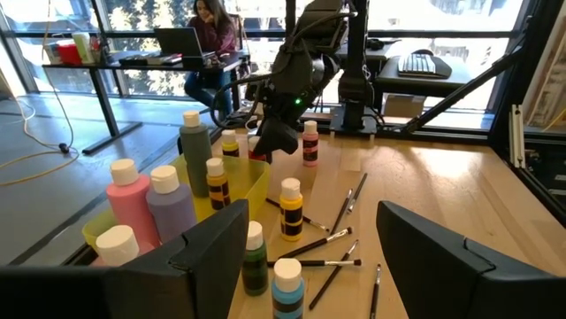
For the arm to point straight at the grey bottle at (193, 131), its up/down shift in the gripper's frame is 0.062 m down.
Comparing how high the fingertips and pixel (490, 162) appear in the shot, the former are lower.
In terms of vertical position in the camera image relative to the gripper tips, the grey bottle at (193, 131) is further up.
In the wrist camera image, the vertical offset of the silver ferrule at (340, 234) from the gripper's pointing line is 0.207 m down.
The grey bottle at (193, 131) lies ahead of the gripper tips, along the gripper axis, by 0.382 m.
